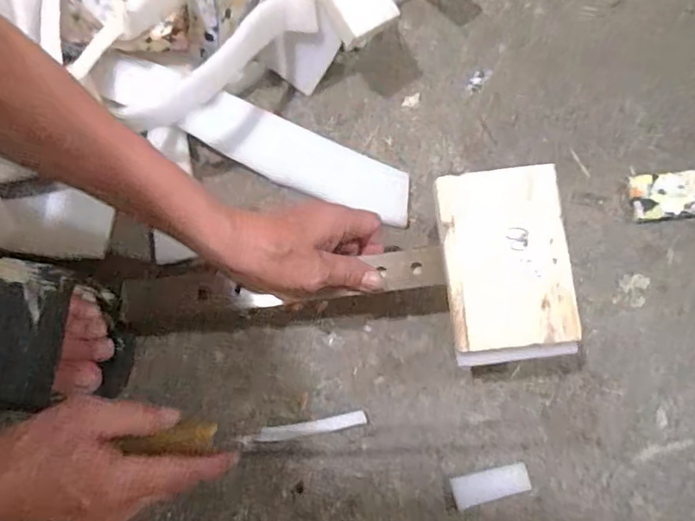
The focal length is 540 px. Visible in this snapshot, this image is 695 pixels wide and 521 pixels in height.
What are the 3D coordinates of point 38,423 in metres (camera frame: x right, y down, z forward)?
(-0.188, 0.099, 0.329)

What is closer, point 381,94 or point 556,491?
point 556,491

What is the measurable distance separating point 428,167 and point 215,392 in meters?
0.287

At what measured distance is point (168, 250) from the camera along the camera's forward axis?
1.560 feet

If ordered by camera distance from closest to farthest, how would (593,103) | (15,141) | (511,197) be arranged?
1. (15,141)
2. (511,197)
3. (593,103)

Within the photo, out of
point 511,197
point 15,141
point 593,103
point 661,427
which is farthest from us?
point 593,103

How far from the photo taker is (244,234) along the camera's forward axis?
1.196ft

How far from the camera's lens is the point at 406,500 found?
0.444 meters

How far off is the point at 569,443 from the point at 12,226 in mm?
521

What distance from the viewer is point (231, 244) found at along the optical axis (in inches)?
14.38

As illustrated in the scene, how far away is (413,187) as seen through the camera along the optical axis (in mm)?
518

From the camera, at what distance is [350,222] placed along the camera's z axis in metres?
0.406

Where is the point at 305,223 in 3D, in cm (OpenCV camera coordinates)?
(-3.0, -2.6, 38.8)

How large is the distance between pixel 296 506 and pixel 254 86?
0.400 metres

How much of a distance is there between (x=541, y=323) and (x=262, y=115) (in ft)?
1.031

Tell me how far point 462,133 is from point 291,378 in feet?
0.939

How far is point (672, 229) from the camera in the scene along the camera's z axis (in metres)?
0.498

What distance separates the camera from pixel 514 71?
547 millimetres

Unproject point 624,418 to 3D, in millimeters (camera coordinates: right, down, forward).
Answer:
(237, 135, 459)

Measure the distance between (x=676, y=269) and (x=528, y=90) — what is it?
0.220 metres

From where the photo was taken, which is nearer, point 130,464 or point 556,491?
point 130,464

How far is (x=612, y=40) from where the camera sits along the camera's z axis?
559mm

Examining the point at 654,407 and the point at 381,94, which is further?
the point at 381,94
